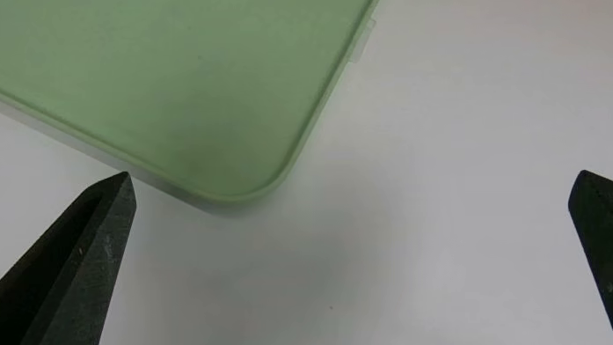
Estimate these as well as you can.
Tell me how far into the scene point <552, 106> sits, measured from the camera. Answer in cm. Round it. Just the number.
32
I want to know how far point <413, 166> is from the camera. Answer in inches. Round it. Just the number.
12
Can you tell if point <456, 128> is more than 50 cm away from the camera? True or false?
false
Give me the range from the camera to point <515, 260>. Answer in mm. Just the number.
289
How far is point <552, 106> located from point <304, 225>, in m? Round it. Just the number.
0.16
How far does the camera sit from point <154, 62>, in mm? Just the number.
311
